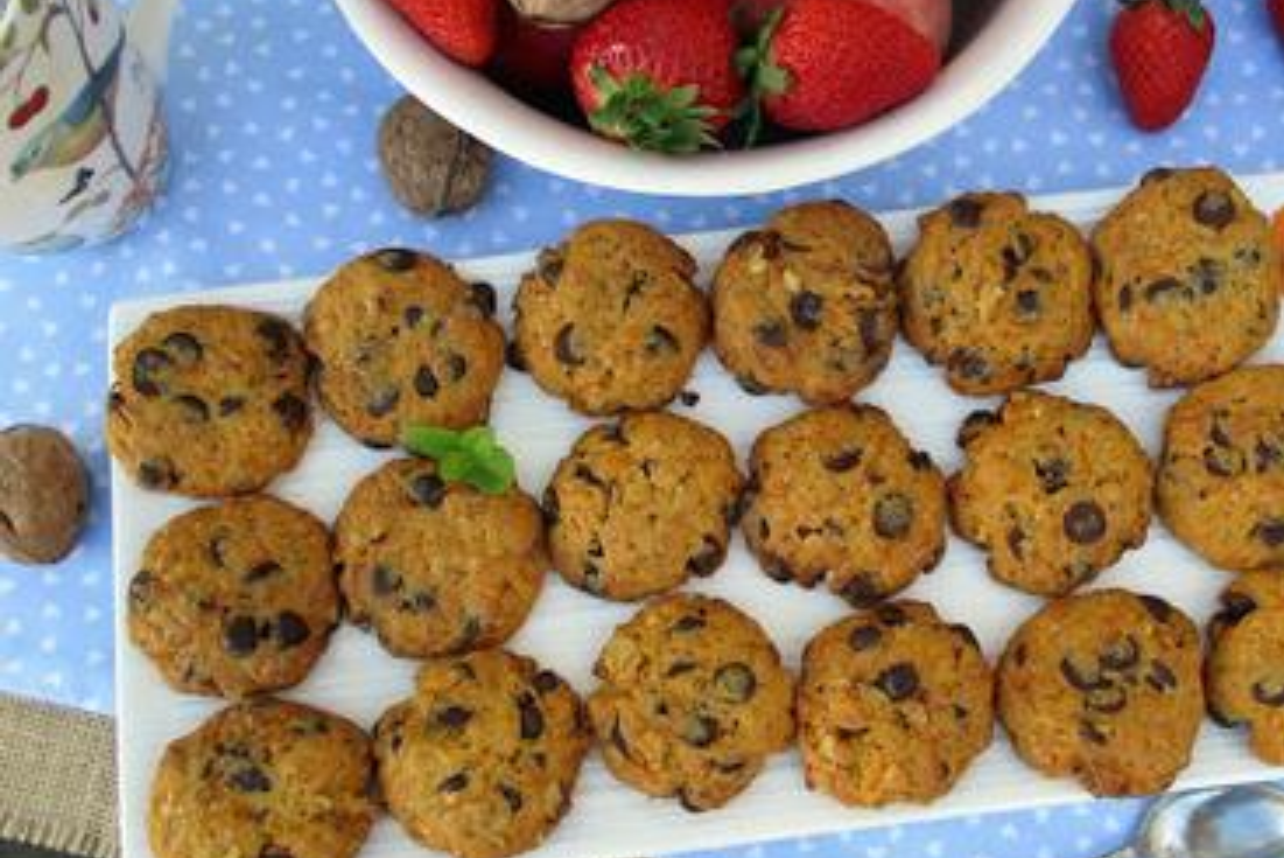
Operator: How far back from the lens is the white rectangular platter?
Robot: About 64.3 centimeters
